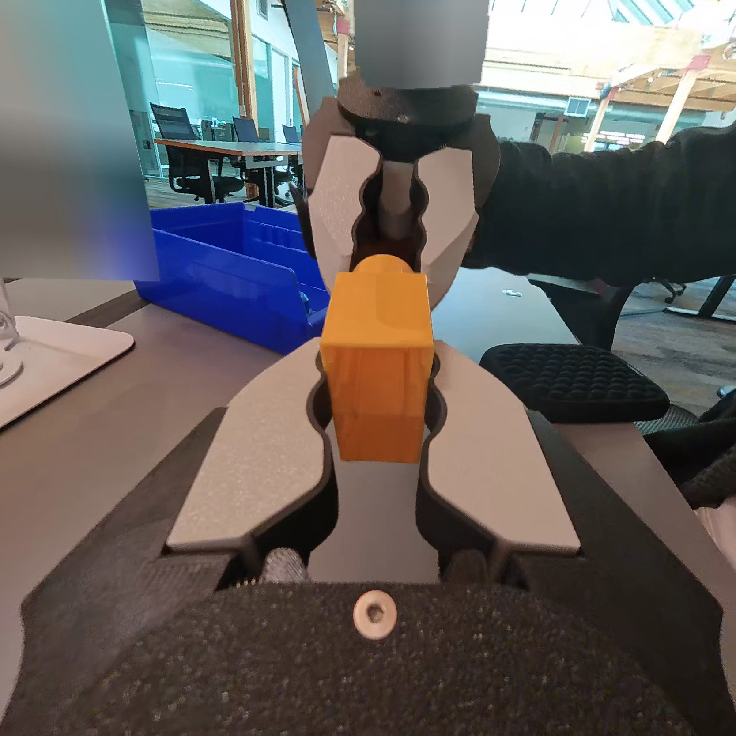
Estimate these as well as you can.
How far is the small orange plastic block @ (377, 358) from me, looking through this camera? Use a full sentence.
In this image, the depth of the small orange plastic block @ (377, 358) is roughly 0.100 m.
Which lies at a shorter distance from the camera: the spot at (348, 477) or the spot at (206, 313)? Use a full sentence.
Comparing the spot at (348, 477) and the spot at (206, 313), the smaller distance from the camera belongs to the spot at (348, 477).
what depth is the spot at (163, 311) at
Use a full sentence.
The distance between the camera and the spot at (163, 311) comes out to 0.453 m.
Would you say the spot at (210, 268) or the spot at (726, 489) is farther from the camera? Use a full sentence.
Measured from the camera, the farther of the spot at (210, 268) and the spot at (726, 489) is the spot at (210, 268).
Depth to the spot at (655, 18), please. Use a full sentence.
Looking through the camera, the spot at (655, 18) is about 4.387 m away.
Looking at this photo, what's the depth of the spot at (617, 172)? Use a full sentence.
The camera sees the spot at (617, 172) at a depth of 0.285 m.
